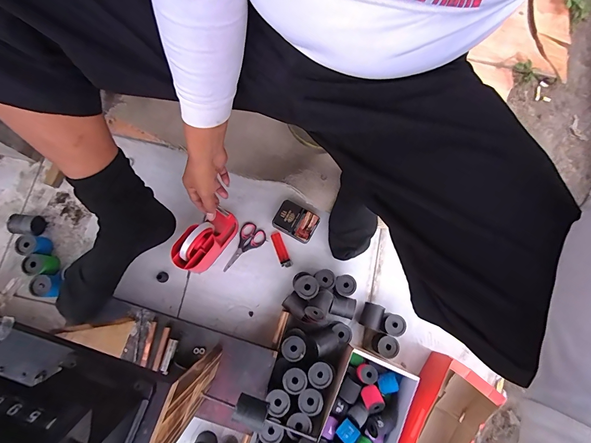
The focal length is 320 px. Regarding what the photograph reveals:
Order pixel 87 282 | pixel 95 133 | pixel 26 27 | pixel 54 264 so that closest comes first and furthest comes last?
pixel 26 27, pixel 95 133, pixel 87 282, pixel 54 264

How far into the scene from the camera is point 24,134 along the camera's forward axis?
0.444 meters

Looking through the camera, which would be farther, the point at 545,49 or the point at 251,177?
the point at 545,49

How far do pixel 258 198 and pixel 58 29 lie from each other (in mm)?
462

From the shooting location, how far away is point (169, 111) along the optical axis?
0.793 metres

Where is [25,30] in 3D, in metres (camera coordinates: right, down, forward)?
(-0.306, -0.216, 0.367)

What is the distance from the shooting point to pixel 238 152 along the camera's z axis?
788mm

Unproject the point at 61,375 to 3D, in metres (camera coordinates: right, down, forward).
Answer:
(-0.209, 0.138, 0.290)

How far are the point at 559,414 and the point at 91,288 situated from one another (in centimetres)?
68.4

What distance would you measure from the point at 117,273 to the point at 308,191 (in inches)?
16.27

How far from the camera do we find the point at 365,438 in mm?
605

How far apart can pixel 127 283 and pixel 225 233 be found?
0.743 feet

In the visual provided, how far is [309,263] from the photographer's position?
721 mm

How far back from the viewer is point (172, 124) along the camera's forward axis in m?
0.783

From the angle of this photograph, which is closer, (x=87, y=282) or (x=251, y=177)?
(x=87, y=282)

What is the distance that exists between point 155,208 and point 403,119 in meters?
0.484

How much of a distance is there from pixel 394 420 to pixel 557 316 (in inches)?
18.89

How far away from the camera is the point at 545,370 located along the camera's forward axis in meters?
0.211

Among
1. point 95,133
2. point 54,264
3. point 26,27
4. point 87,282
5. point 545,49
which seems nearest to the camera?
point 26,27

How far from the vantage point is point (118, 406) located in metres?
0.287

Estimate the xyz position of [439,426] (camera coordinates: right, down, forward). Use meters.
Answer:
(0.297, 0.423, 0.670)

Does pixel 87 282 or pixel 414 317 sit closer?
pixel 87 282

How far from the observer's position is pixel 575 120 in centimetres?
86.0
